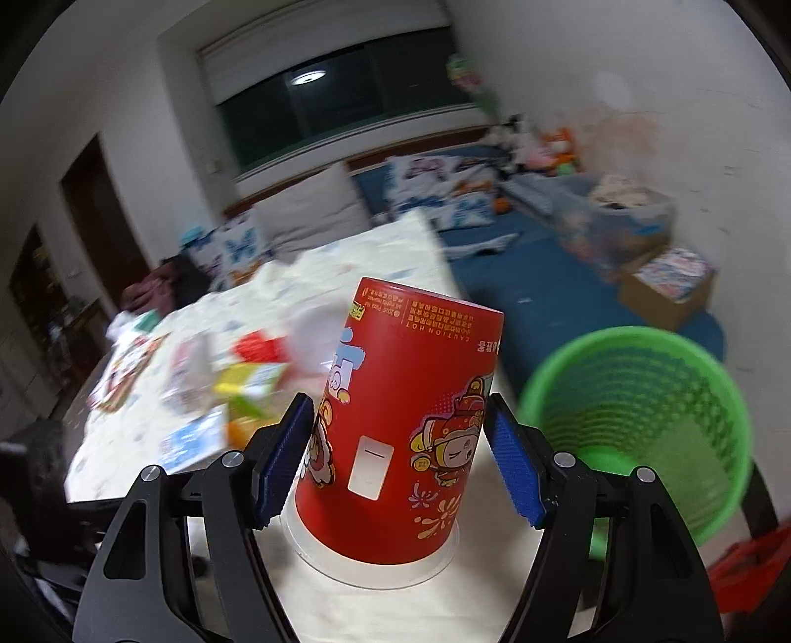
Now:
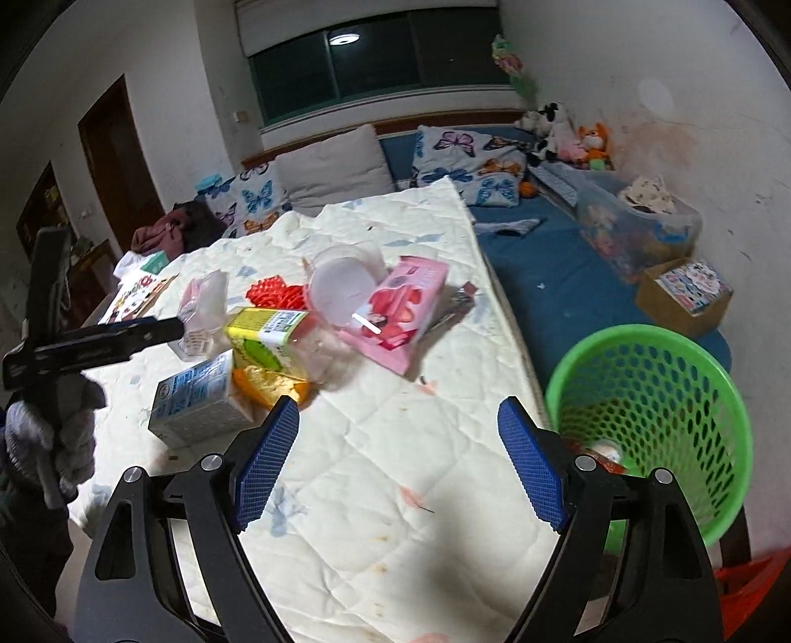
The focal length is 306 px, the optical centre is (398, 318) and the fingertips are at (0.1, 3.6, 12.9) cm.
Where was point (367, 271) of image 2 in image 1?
[342, 316]
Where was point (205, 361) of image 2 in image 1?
[201, 416]
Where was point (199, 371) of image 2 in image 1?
[196, 425]
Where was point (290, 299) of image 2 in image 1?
[273, 352]
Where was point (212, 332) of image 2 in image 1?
[204, 389]
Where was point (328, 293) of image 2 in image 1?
[307, 342]
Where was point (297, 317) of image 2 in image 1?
[280, 369]
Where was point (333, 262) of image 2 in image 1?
[309, 312]
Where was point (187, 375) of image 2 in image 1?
[185, 430]
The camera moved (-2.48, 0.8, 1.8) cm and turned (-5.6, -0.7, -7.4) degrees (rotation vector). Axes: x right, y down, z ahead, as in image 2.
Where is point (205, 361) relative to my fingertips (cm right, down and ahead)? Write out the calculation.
Match in image 1: (201, 416)
Lens distortion: too large to triangulate
Estimated depth ~ 25.2 cm
Right of the camera ~ -18.8 cm
Down from the camera ~ 4.2 cm
From the fingertips = (right, down, depth) - fingertips = (-18.8, 4.2, 25.2) - (0.1, 3.6, 12.9) = (-18.9, 0.6, 12.3) cm
Would closing now pinch that exact spot? no
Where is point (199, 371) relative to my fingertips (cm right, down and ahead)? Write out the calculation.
Match in image 1: (196, 425)
Lens distortion: too large to triangulate
Estimated depth ~ 24.3 cm
Right of the camera ~ -19.0 cm
Down from the camera ~ 5.0 cm
From the fingertips = (right, down, depth) - fingertips = (-19.0, 5.0, 24.3) - (0.1, 3.6, 12.9) = (-19.1, 1.4, 11.4) cm
Would closing now pinch that exact spot? no
